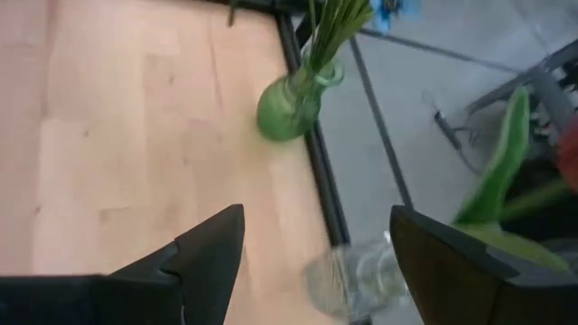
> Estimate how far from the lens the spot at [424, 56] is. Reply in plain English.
The estimated depth of the spot at [424, 56] from the camera is 239.2 cm.
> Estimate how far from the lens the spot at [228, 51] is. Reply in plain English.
The estimated depth of the spot at [228, 51] from the camera is 42.1 cm.
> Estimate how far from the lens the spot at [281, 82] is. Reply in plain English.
The estimated depth of the spot at [281, 82] from the camera is 34.9 cm.
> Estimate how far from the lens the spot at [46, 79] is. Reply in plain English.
The estimated depth of the spot at [46, 79] from the camera is 30.0 cm.
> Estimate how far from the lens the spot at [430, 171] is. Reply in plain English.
The estimated depth of the spot at [430, 171] from the camera is 186.6 cm.
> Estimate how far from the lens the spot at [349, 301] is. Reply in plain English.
The estimated depth of the spot at [349, 301] from the camera is 26.2 cm.
